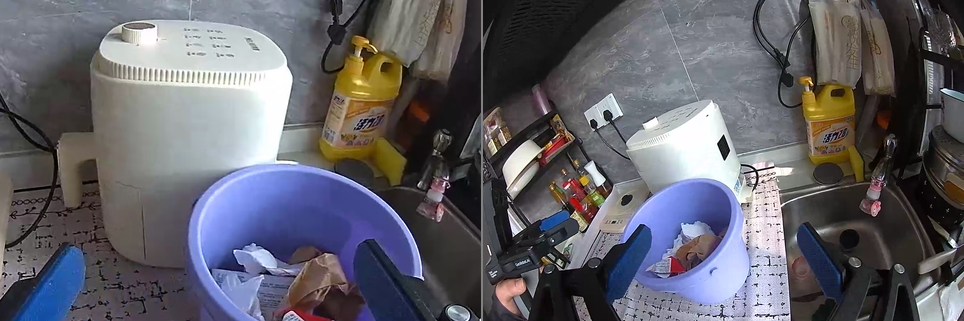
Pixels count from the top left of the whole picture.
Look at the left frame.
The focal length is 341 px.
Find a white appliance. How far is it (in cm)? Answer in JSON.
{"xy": [184, 132], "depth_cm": 29.3}
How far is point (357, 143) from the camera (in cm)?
61.5
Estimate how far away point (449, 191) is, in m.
0.576
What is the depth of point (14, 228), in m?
0.417
